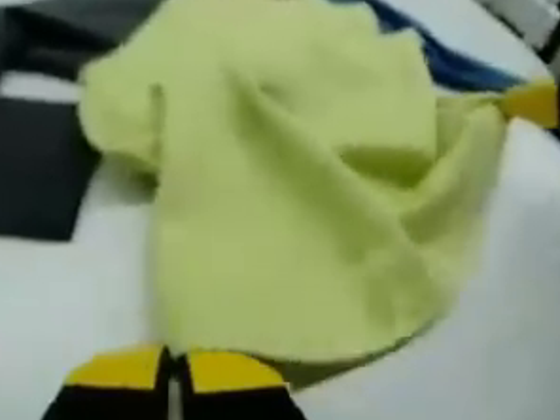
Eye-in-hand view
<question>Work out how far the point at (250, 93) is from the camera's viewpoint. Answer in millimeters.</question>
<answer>185mm.</answer>
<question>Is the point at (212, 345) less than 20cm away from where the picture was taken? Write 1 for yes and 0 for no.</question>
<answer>1</answer>
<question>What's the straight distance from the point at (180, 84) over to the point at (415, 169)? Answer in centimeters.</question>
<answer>13.9cm.</answer>
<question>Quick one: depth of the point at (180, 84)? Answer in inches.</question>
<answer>7.5in.</answer>
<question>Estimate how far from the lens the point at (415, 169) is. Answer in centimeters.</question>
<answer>22.5cm.</answer>
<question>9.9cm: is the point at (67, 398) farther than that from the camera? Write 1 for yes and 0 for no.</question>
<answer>0</answer>
